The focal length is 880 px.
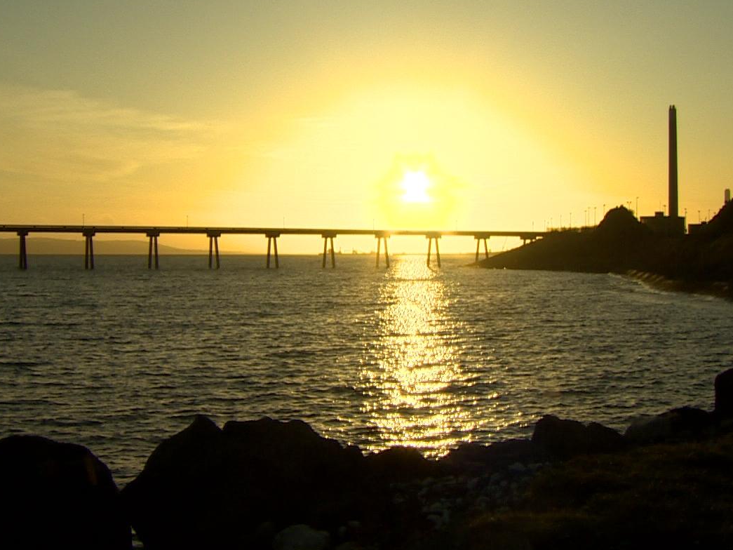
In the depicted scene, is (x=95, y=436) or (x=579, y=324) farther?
(x=579, y=324)

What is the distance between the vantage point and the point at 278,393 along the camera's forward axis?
3163 centimetres

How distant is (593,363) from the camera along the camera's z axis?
36.7 metres

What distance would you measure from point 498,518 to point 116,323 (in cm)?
5592

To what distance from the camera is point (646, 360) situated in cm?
3658

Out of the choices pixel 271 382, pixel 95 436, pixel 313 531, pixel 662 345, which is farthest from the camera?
pixel 662 345

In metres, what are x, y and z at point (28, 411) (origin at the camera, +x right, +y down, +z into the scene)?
(-10.91, 4.39, 29.25)

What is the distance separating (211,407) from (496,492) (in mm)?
16796

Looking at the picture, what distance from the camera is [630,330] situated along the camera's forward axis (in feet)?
165

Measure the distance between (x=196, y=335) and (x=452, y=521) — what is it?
142 feet

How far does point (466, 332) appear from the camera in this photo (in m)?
55.9

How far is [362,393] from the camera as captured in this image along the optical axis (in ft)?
104

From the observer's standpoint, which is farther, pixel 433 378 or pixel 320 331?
pixel 320 331

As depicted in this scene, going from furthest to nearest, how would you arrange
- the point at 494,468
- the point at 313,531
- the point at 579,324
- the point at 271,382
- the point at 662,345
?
the point at 579,324
the point at 662,345
the point at 271,382
the point at 494,468
the point at 313,531

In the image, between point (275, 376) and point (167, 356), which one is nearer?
point (275, 376)

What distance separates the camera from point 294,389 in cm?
3270

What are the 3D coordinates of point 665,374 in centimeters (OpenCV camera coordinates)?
(1107, 370, 3227)

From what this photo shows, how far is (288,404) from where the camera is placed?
96.9 ft

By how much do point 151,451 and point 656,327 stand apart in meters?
35.6

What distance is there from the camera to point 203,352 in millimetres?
45226

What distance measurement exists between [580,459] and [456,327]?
147 ft

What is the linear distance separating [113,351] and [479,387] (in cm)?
2177

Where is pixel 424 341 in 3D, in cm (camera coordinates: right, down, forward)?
(339, 384, 5079)
